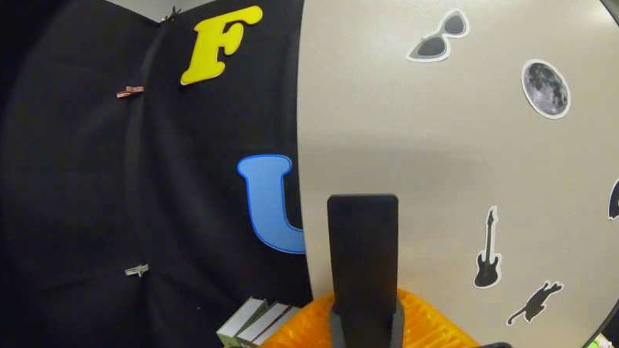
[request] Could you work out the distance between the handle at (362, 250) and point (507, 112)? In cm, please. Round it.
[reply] 14
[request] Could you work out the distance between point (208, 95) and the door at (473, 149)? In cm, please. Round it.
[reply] 72
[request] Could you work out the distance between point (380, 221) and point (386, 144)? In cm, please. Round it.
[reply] 6
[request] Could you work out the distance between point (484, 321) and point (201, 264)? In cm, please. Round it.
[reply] 73
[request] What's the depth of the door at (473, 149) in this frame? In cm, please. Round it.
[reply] 13
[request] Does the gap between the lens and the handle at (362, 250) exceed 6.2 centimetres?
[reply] yes
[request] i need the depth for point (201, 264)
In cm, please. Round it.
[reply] 66
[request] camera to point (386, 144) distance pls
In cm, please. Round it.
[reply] 14
